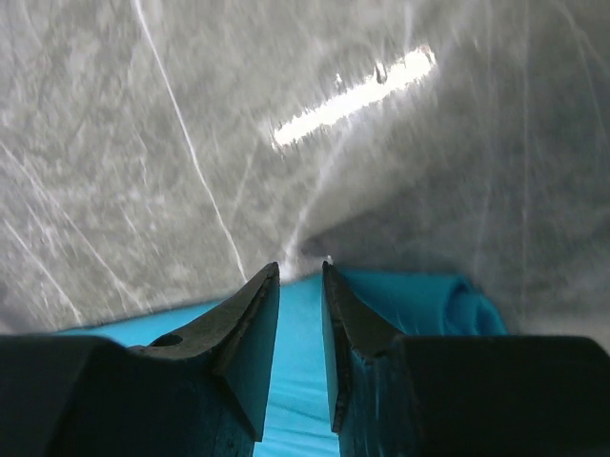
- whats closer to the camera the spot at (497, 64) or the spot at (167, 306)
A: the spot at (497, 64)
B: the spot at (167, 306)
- A
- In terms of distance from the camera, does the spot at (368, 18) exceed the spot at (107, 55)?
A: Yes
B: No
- B
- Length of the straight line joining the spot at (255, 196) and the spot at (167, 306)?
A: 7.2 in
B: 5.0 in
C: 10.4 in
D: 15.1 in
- B
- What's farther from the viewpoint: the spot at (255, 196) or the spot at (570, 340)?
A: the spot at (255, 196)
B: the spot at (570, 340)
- A
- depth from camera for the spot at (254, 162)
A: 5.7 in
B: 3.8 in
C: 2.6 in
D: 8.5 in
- A
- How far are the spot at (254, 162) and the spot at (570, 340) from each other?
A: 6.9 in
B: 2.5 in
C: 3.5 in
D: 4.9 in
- D
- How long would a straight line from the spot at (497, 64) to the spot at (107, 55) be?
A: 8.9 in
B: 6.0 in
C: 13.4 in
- B
